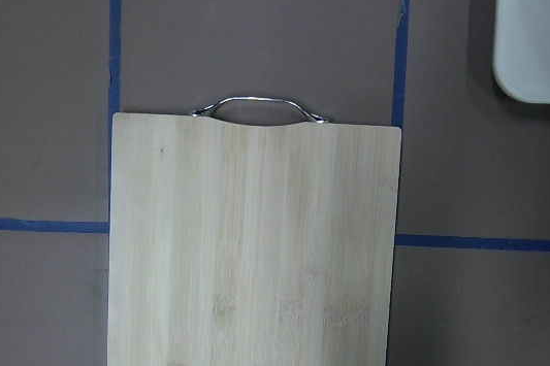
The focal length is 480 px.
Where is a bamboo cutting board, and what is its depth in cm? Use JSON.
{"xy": [253, 232], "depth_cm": 40.7}
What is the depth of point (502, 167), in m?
0.404
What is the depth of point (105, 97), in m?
0.409
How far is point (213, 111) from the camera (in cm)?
40.6
